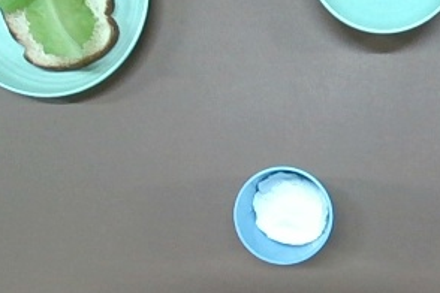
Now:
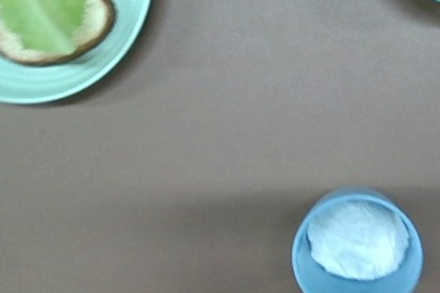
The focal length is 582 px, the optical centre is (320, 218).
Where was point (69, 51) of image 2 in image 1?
[79, 58]
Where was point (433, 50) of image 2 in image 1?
[361, 70]
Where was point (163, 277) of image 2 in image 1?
[141, 243]
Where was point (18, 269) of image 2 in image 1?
[25, 232]
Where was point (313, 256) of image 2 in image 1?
[257, 224]
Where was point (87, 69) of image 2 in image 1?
[93, 74]
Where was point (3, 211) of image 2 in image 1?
[18, 184]
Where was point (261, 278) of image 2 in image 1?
[220, 248]
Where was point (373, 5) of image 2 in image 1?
[316, 34]
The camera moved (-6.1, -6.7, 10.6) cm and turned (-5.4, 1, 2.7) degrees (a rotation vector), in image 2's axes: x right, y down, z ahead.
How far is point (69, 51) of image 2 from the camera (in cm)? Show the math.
Match in image 1: (79, 58)
Lens distortion: small
With the camera's turn undone = (79, 58) rotated by (5.4, -1, -2.7) degrees = (51, 8)
Disparity in y = 8 - 51 = -43 px
Pixels from centre = 8 - 218 = -210 px
Depth = (focal length · move down - pixels from centre · move ahead) / disparity = (582 · (-6.7) - (-210) · 10.6) / (-43) = (-3899.4 - (-2226)) / (-43) = -1673.4 / (-43) = 38.9 cm
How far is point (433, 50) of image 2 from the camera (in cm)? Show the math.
Match in image 1: (361, 70)
Lens distortion: small
With the camera's turn undone = (361, 70) rotated by (5.4, -1, -2.7) degrees = (343, 9)
Disparity in x = 343 - 433 = -90 px
Pixels from centre = 343 - 320 = 23 px
Depth = (focal length · move right - pixels from centre · move ahead) / disparity = (582 · (-6.1) - 23 · 10.6) / (-90) = (-3550.2 - 243.8) / (-90) = -3794 / (-90) = 42.2 cm
